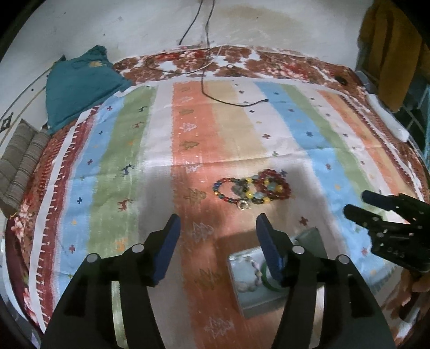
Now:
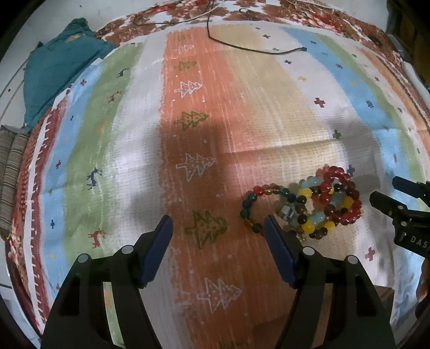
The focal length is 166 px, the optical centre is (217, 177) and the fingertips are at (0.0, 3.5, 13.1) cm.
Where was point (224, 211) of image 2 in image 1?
[205, 188]
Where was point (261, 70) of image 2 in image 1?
[232, 117]
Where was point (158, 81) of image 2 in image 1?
[169, 120]
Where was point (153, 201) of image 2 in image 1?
[166, 183]
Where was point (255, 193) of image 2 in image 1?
[222, 181]
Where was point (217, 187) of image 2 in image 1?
[202, 177]
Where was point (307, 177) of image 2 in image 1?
[252, 175]
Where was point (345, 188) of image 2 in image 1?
[276, 181]
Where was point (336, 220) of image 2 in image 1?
[270, 196]
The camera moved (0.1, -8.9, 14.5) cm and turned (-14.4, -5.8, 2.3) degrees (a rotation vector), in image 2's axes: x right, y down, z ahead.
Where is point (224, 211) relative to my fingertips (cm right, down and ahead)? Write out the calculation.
In image 1: (205, 188)
Lens distortion: small
With the camera's turn undone = (205, 188) rotated by (14.4, 5.8, -2.3) degrees = (221, 146)
Shift in y = 146 - 211 = -65 px
Pixels from centre = 146 - 177 = -31 px
Depth = (focal length * move down - pixels from centre * move ahead) / shift = (166 * (-8.9) - (-31) * 14.5) / (-65) = (-1477.4 - (-449.5)) / (-65) = -1027.9 / (-65) = 15.8 cm
Right of the camera = (x - centre x) * depth / focal length = (224 - 217) * 15.8 / 166 = 0.7 cm
Down from the camera = (y - centre y) * depth / focal length = (211 - 177) * 15.8 / 166 = 3.2 cm
Offset = (right, down, depth) - fingertips = (0.7, 3.2, 15.8) - (0.0, 3.5, 13.1) = (0.7, -0.3, 2.7) cm
Would the fingertips close on that exact spot? no
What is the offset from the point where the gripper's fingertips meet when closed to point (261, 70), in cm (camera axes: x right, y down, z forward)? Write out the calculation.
In image 1: (232, 117)
Lens distortion: too large to triangulate
Estimated depth ≈ 22.5 cm
Right of the camera ≈ 7.2 cm
Down from the camera ≈ -17.7 cm
Offset = (right, down, depth) - fingertips = (7.2, -17.7, 22.5) - (0.0, 3.5, 13.1) = (7.2, -21.2, 9.4) cm
Would the fingertips close on that exact spot? no
